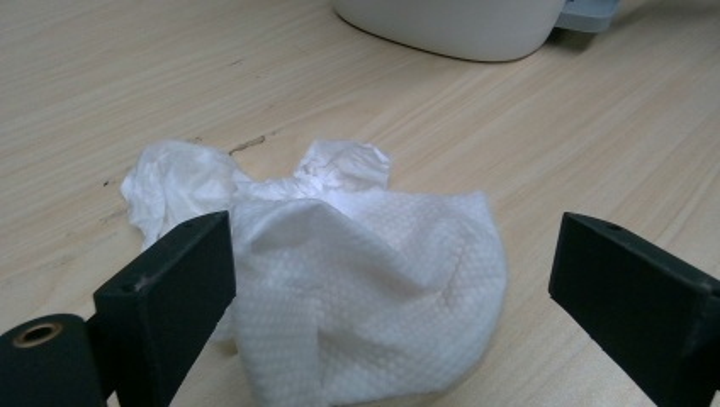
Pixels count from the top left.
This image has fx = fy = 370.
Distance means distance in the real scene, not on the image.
Euclidean pixel x=298, y=331–pixel x=355, y=167 = 3.2 in
lens-to-pixel x=182, y=170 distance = 7.8 in
depth reading for pixel x=277, y=58 = 10.4 in
true distance pixel x=277, y=58 to pixel x=143, y=39 = 4.4 in
camera range to pixel x=355, y=167 = 7.1 in
depth to pixel x=143, y=39 = 11.1 in
pixel x=55, y=284 distance from viewpoint = 6.4 in
